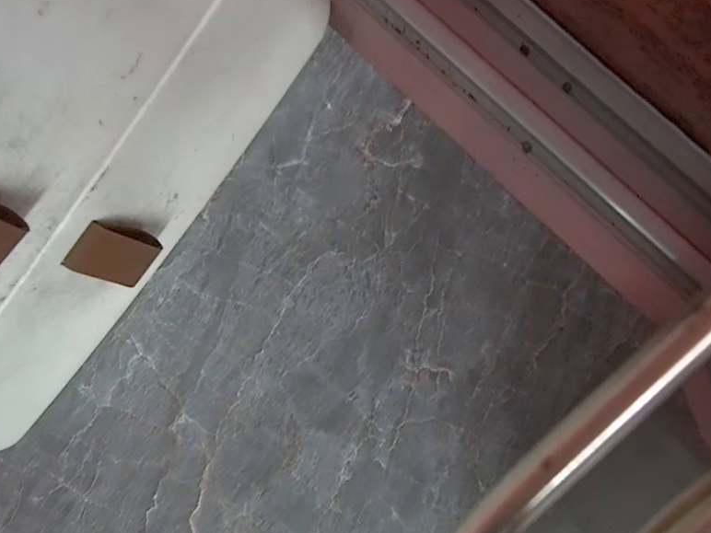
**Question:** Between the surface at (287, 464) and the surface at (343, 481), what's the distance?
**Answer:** Close to 2.7 centimetres.

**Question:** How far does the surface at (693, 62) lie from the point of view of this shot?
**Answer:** 24.3 centimetres or so.

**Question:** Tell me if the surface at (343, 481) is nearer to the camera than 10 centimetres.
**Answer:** no

